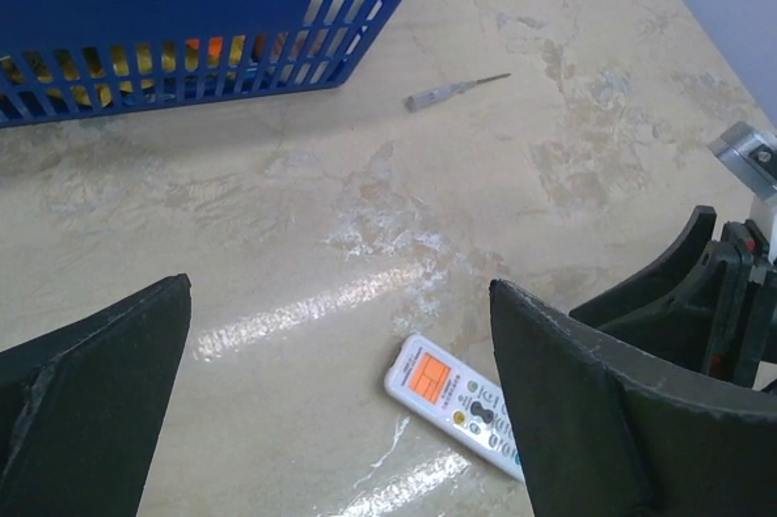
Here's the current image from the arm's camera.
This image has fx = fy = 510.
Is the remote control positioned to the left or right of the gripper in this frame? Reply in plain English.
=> Pretty sure it's right.
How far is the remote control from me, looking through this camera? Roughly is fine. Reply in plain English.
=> 36 centimeters from the camera.
